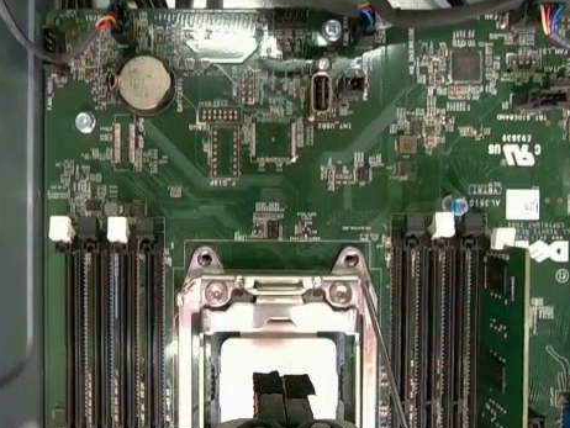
- Between the square cut-out at (284, 320) and point (164, 110), how far is it, in inches? Tell me briefly.
- Close to 3.6 inches.
- What's the distance to point (74, 89) from the camera position, in inches? Tell me briefly.
- Depth: 7.1 inches.
- Estimate depth: the square cut-out at (284, 320). (Unit: inches) Tell me briefly.
- About 7.2 inches from the camera.
- Q: distance between point (82, 231) and point (149, 119), in inches? Tell me briefly.
- Best guess: 2.0 inches.
- please estimate depth for point (220, 390)
(Unit: inches) Tell me briefly.
- Looks like 7.1 inches.
